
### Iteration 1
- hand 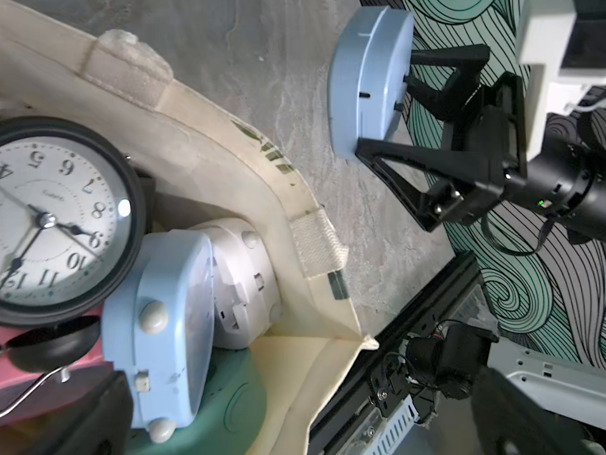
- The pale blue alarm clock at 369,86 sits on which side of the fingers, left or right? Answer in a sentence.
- To line up with the pale blue alarm clock at 369,86, the gripper must shift right.
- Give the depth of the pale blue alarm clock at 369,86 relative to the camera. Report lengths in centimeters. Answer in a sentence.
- The pale blue alarm clock at 369,86 appears at a camera distance of 22.5 centimetres.
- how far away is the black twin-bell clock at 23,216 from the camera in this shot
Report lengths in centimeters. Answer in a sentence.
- Along the camera's viewing axis, the black twin-bell clock at 23,216 is 14.7 centimetres out.

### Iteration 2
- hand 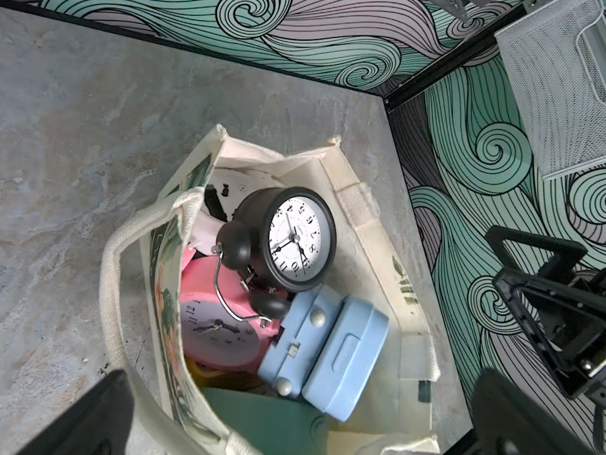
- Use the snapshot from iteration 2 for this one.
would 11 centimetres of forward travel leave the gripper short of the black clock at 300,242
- Yes
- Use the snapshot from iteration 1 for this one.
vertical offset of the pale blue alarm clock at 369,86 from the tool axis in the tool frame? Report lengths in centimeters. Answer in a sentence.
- The vertical component of the pale blue alarm clock at 369,86's offset from the gripper axis, in the wrist image, is 3.5 centimetres up.
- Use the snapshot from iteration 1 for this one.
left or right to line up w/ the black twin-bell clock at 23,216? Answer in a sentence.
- Measured against the claw, the black twin-bell clock at 23,216 lies left.
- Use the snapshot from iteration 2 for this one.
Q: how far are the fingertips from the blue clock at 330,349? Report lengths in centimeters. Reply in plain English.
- Straight-line range from the fingertips to the blue clock at 330,349: 20.8 centimetres.
